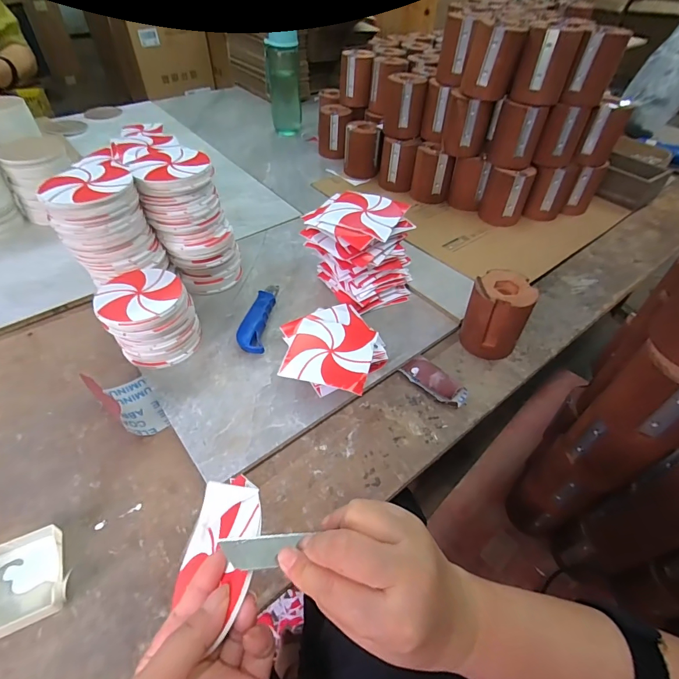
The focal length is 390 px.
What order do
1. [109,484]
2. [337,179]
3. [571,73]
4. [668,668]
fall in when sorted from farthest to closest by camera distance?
1. [337,179]
2. [571,73]
3. [109,484]
4. [668,668]

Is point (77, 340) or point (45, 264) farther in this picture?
point (45, 264)

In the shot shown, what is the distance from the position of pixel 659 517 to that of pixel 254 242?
0.686 metres

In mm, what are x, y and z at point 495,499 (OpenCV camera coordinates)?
(252, 259, 637)

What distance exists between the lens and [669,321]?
342 millimetres

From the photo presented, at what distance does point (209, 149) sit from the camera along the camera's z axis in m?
0.949

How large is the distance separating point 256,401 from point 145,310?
0.168 metres

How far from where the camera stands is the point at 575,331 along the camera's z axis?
587 mm

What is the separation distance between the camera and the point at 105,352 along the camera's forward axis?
556 millimetres

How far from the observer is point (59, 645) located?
0.331 metres

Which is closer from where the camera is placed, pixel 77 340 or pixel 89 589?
pixel 89 589

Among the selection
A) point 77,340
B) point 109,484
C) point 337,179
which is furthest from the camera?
point 337,179

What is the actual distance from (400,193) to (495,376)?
0.492 meters

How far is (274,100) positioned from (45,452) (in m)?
0.920

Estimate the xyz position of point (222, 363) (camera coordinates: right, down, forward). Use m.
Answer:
(-0.155, 0.031, 0.519)

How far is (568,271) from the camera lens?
2.313 feet

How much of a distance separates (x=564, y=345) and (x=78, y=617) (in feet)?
2.095

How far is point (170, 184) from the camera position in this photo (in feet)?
1.621

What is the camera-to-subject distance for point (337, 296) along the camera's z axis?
1.980 ft

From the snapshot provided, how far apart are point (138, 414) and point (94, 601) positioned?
19.4 centimetres

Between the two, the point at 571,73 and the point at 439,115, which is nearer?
the point at 571,73

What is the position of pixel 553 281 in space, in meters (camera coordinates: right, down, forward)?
(0.368, -0.100, 0.678)

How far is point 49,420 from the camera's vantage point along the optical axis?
47.7 centimetres
